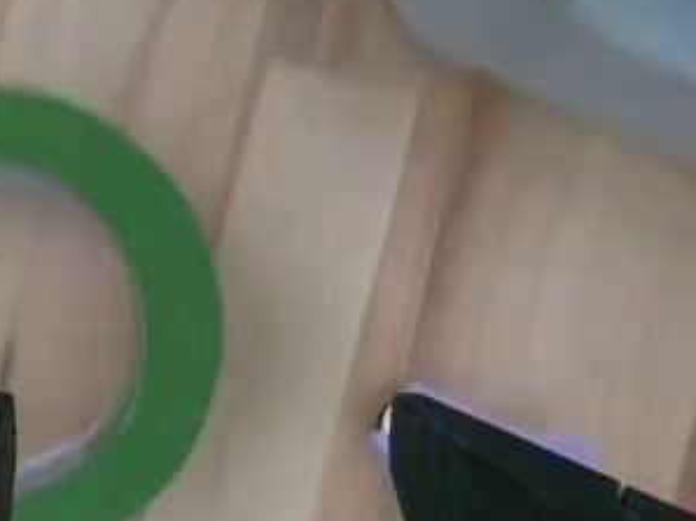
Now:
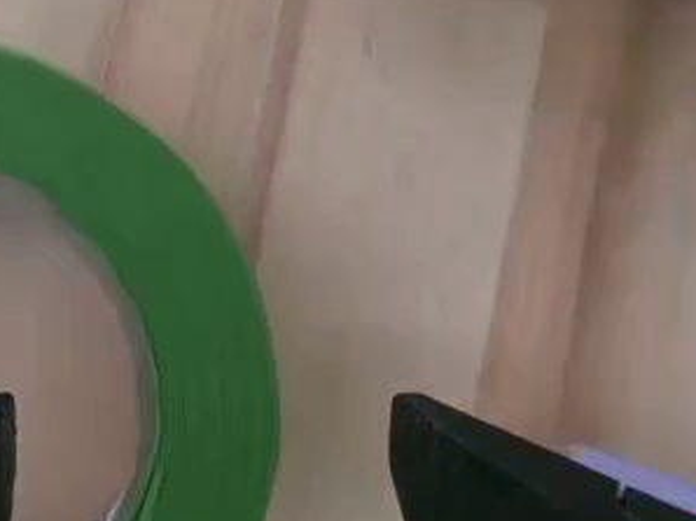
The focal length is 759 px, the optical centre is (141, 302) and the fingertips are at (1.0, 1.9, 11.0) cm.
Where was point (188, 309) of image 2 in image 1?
[172, 277]
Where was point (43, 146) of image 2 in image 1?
[85, 165]
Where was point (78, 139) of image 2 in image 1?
[109, 162]
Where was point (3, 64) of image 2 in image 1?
[55, 111]
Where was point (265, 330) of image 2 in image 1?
[219, 300]
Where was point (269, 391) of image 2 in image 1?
[218, 340]
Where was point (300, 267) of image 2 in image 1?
[245, 254]
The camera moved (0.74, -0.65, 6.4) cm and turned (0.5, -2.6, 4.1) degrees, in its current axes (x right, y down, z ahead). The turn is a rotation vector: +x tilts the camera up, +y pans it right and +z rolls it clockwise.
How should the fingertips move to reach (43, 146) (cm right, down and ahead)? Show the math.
In image 1: (85, 165)
Lens distortion: small
Corrected for the turn = (85, 165) rotated by (-0.5, 2.6, -4.1) degrees = (110, 175)
Shift in x = 110 - 43 = 67 px
Pixels from centre = 110 - 141 = -31 px
Depth = (focal length * move right - pixels from centre * move ahead) / shift = (759 * 0.74 - (-31) * 6.4) / 67 = (561.66 - (-198.4)) / 67 = 760.06 / 67 = 11.3 cm
Right of the camera = (x - centre x) * depth / focal length = (43 - 141) * 11.3 / 759 = -1.5 cm
Down from the camera = (y - centre y) * depth / focal length = (146 - 302) * 11.3 / 759 = -2.3 cm
From the fingertips = (right, down, depth) - fingertips = (-1.5, -2.3, 11.3) - (1.0, 1.9, 11.0) = (-2.5, -4.2, 0.3) cm
Between the fingers? no
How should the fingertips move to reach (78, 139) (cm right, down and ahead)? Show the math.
In image 1: (109, 162)
Lens distortion: small
Corrected for the turn = (109, 162) rotated by (-0.5, 2.6, -4.1) degrees = (134, 170)
Shift in x = 134 - 78 = 56 px
Pixels from centre = 134 - 141 = -7 px
Depth = (focal length * move right - pixels from centre * move ahead) / shift = (759 * 0.74 - (-7) * 6.4) / 56 = (561.66 - (-44.8)) / 56 = 606.46 / 56 = 10.8 cm
Right of the camera = (x - centre x) * depth / focal length = (78 - 141) * 10.8 / 759 = -0.9 cm
Down from the camera = (y - centre y) * depth / focal length = (139 - 302) * 10.8 / 759 = -2.3 cm
From the fingertips = (right, down, depth) - fingertips = (-0.9, -2.3, 10.8) - (1.0, 1.9, 11.0) = (-1.9, -4.2, -0.2) cm
Between the fingers? no
